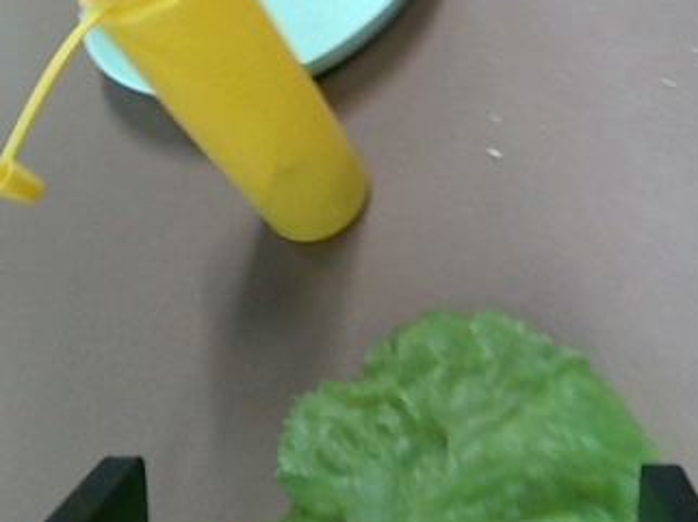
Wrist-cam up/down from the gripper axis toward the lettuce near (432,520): Down.
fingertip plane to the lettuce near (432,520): 92 mm.
